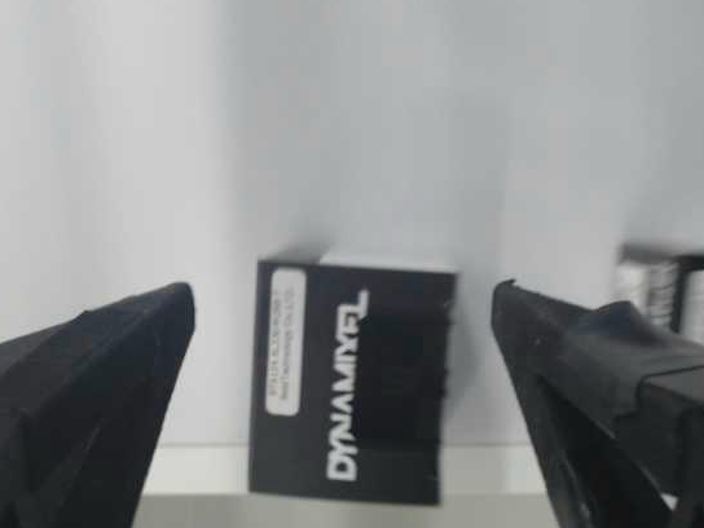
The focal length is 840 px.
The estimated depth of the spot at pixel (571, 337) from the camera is 122 mm.
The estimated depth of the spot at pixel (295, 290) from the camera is 199 mm.
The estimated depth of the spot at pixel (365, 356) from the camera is 200 mm.
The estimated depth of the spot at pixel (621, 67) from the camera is 242 mm.
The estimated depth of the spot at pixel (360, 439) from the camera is 202 mm.
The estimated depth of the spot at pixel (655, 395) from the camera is 97 mm.
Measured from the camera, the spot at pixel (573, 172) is 246 mm away.
